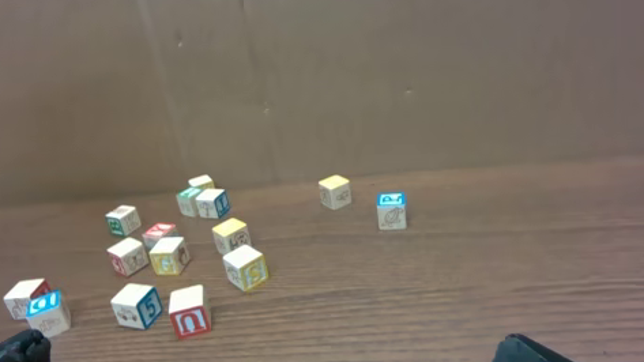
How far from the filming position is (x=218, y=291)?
42.9 cm

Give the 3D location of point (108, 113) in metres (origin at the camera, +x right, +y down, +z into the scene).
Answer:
(-0.327, -0.103, 0.651)

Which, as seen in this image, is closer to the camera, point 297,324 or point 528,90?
point 297,324

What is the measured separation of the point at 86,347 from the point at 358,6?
47.5 cm

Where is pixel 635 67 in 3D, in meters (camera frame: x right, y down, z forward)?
(0.359, -0.131, 0.543)

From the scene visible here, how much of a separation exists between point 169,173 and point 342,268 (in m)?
0.370

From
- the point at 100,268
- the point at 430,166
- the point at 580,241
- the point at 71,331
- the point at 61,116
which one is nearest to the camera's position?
the point at 71,331

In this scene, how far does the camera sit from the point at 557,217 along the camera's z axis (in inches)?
18.62

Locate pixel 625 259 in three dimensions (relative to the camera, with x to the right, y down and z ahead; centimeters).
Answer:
(25.9, 6.7, 39.8)

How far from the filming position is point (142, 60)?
60.6 centimetres

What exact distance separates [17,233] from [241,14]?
1.539ft

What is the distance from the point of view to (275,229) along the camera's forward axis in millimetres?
532

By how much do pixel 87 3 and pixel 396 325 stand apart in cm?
56.9

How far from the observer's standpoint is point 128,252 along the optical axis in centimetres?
47.1

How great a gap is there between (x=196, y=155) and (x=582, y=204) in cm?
50.0

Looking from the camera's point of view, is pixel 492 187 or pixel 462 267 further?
pixel 492 187

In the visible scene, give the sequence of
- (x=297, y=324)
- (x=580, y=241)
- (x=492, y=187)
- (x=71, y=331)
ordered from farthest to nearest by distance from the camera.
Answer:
(x=492, y=187), (x=580, y=241), (x=71, y=331), (x=297, y=324)

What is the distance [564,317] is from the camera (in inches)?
13.55

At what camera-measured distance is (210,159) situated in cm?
66.2

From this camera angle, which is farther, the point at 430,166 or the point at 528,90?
the point at 430,166

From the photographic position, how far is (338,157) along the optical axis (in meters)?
0.634

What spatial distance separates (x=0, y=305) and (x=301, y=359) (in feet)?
1.191

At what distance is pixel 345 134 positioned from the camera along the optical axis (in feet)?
2.025
